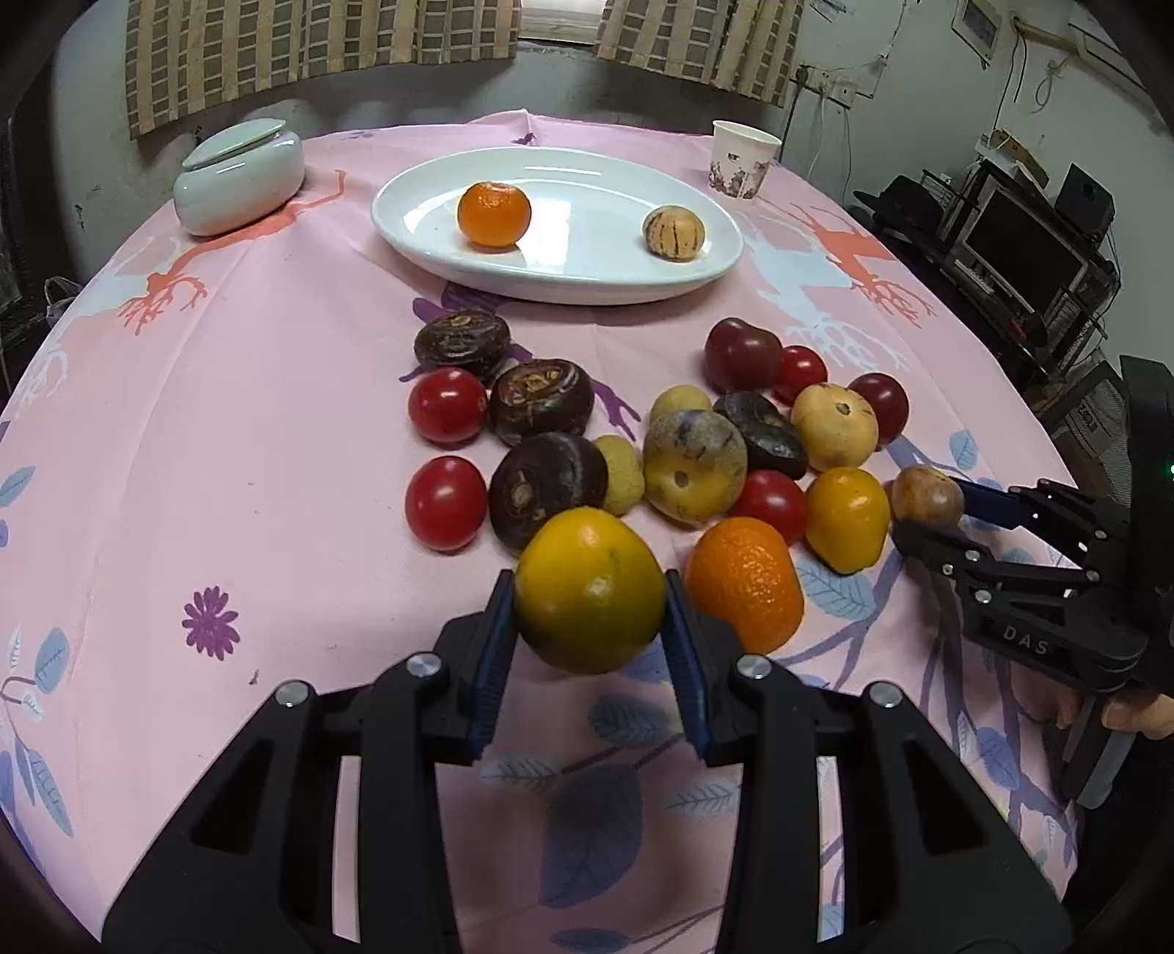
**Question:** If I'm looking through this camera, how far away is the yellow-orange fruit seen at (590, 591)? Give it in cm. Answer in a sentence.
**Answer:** The camera sees the yellow-orange fruit seen at (590, 591) at a depth of 9.7cm.

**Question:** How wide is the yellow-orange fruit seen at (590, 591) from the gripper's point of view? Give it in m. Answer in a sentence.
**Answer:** Side to side, the width of the yellow-orange fruit seen at (590, 591) is about 0.039m.

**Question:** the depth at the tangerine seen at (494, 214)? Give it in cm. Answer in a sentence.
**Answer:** The z-distance from the camera to the tangerine seen at (494, 214) is 23.2cm.

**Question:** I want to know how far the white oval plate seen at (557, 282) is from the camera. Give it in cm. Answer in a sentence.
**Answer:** The range from the camera to the white oval plate seen at (557, 282) is 19.7cm.

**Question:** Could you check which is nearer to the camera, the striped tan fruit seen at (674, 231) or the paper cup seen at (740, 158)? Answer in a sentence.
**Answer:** Of the striped tan fruit seen at (674, 231) and the paper cup seen at (740, 158), the lower depth value goes to the striped tan fruit.

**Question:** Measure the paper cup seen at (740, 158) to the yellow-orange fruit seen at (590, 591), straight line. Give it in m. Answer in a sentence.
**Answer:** The direct distance between the paper cup seen at (740, 158) and the yellow-orange fruit seen at (590, 591) works out to 0.442m.

